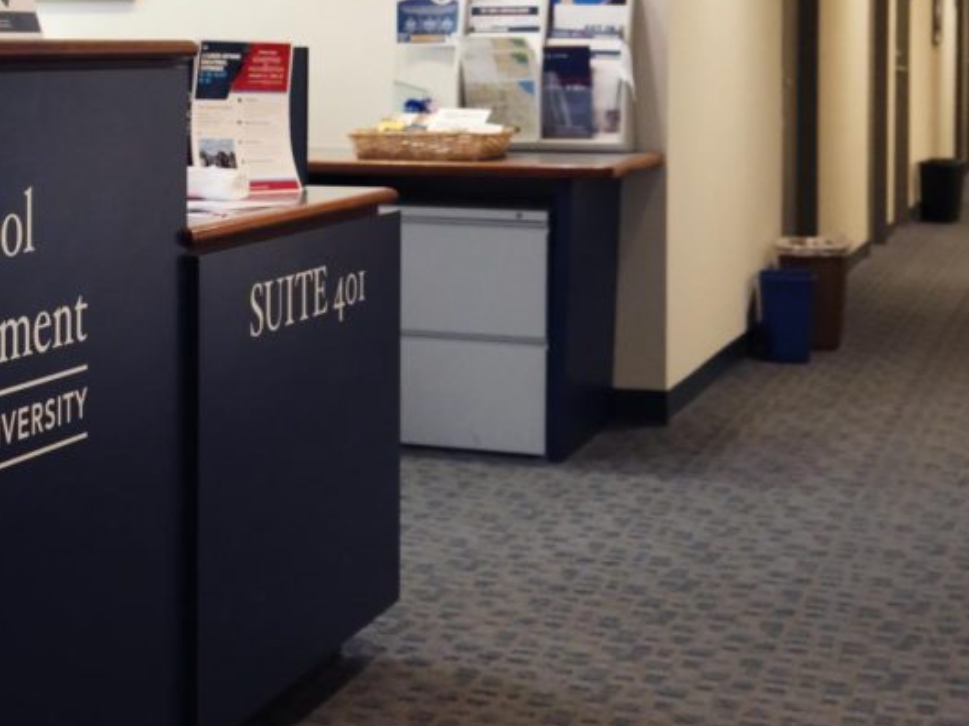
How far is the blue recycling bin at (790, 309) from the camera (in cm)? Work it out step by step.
Edge pixels: (786, 267), (786, 363)
Physical span ~ 34.8 cm
Span in the image = 363 - 267 = 96 px
Focal length ~ 2000 px
Depth = focal length * physical span / span in the image = 2000 * 34.8 / 96 = 725.0 cm
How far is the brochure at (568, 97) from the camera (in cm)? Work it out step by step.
Edge pixels: (568, 44), (568, 140)
Physical span ~ 28.5 cm
Span in the image = 140 - 44 = 96 px
Depth = focal length * physical span / span in the image = 2000 * 28.5 / 96 = 593.8 cm
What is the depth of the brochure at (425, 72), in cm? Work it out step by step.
Edge pixels: (431, 42), (431, 110)
Physical span ~ 20.6 cm
Span in the image = 110 - 42 = 68 px
Depth = focal length * physical span / span in the image = 2000 * 20.6 / 68 = 605.9 cm
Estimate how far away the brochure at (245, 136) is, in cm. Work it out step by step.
Edge pixels: (245, 41), (245, 202)
Physical span ~ 29.3 cm
Span in the image = 202 - 41 = 161 px
Depth = focal length * physical span / span in the image = 2000 * 29.3 / 161 = 364.0 cm
